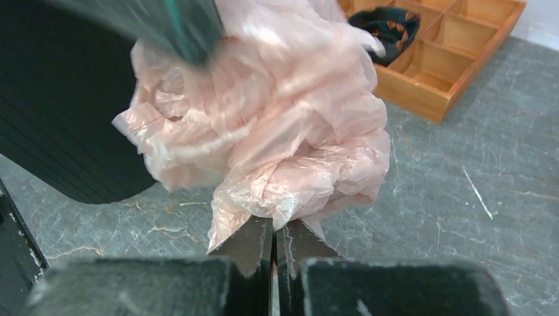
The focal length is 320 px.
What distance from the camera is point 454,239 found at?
0.330m

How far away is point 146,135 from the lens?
0.114 metres

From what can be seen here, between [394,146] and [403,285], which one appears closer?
[403,285]

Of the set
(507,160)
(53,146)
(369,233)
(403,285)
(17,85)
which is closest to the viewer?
(403,285)

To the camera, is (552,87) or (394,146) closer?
(394,146)

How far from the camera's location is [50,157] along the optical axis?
30.6 cm

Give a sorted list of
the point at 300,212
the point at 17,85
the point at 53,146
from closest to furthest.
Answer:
the point at 300,212 → the point at 17,85 → the point at 53,146

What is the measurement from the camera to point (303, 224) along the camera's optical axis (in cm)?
10.2

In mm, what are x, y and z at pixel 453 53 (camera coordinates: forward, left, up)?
(436, -236, 142)

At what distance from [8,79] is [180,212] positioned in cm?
20.6

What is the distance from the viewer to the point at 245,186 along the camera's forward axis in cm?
10.7

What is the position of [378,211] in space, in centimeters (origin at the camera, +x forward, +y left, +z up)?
(35.7, -11.0, -6.0)

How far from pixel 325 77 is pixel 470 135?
37.9cm

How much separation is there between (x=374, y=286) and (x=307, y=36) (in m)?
0.085

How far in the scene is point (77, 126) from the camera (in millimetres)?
292

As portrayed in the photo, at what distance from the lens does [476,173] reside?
0.374 meters

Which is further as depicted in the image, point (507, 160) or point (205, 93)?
point (507, 160)

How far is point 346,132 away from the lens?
0.115 meters

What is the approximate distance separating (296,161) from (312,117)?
16 millimetres

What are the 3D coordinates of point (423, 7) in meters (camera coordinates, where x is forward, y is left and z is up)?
(0.509, -0.227, 0.239)

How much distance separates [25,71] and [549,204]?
1.650 feet

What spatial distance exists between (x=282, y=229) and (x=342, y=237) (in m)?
0.261

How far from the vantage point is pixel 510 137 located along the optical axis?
1.314 ft
